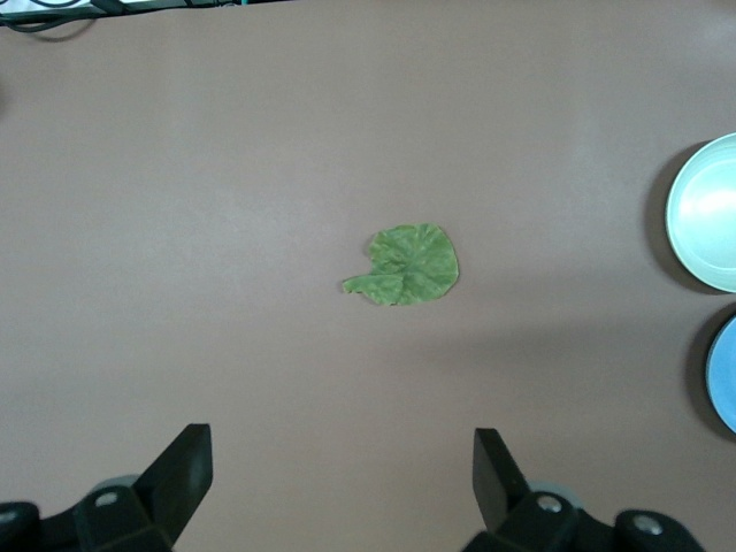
Camera-to-point (637, 368) range? Use a full sentence.

Looking through the camera, point (637, 368) is about 22.6 inches away.

What's the 3D distance point (202, 520) to point (275, 345)? Use a full sentence.

In the real scene, point (202, 520) and point (275, 345) are separated by 10.2 inches, point to point.

Depth reading at point (202, 520)? Use a full sentence.

The camera is separated from point (202, 520) by 23.4 inches.

Report the depth value at point (89, 61). Use a full sentence.

Point (89, 61) sits 22.7 inches from the camera.

Any idea how far point (664, 260) is from point (89, 61)? Use a full sentence.

As the crow flies, point (664, 260) to point (89, 61) is 31.1 inches.

